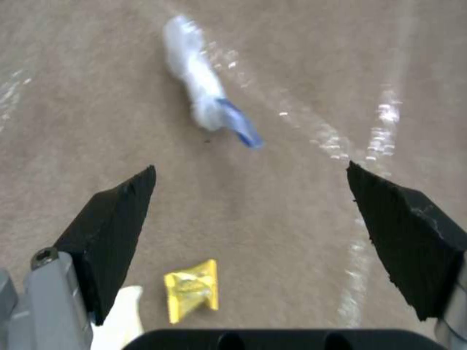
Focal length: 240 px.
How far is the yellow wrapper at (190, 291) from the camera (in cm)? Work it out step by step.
True size ≈ 7.5 cm
Edges: (167, 299), (217, 283)
Size in pixels = √((217 − 167)² + (299 − 283)²) = 52 px
Depth = focal length × true size ÷ size in pixels = 240 × 7.5 ÷ 52 = 34.6 cm
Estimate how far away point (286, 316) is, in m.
0.396
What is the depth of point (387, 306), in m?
0.447
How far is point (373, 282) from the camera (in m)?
0.446
